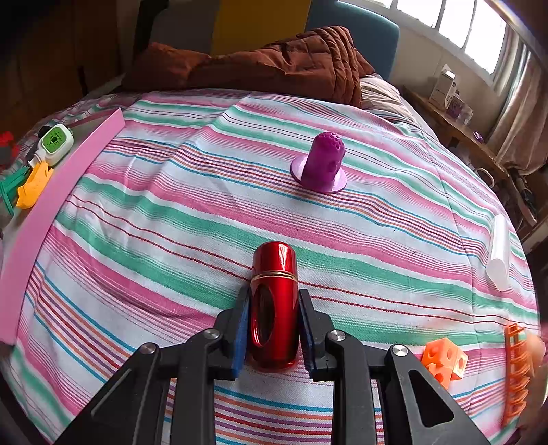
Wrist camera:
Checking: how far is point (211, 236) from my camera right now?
0.141 m
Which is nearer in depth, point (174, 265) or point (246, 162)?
Point (174, 265)
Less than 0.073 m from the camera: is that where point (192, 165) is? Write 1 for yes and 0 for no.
0
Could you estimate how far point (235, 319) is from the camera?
0.089 m
